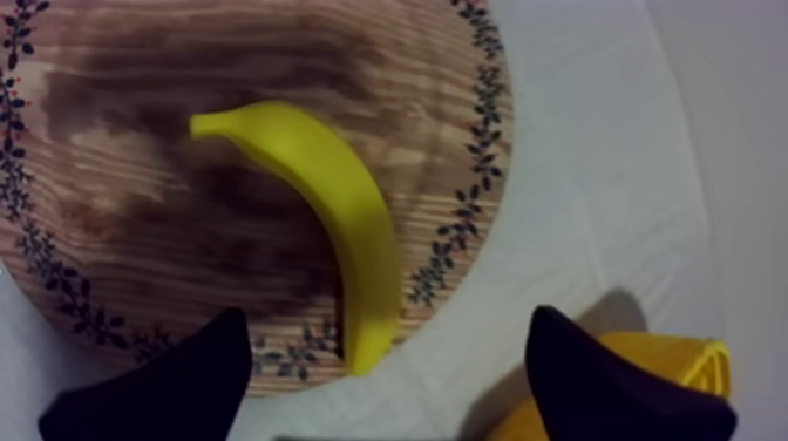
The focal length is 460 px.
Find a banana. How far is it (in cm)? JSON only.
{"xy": [280, 135], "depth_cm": 19.1}
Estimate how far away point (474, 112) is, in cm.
26.0
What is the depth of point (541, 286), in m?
0.306
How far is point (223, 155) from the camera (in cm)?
20.6
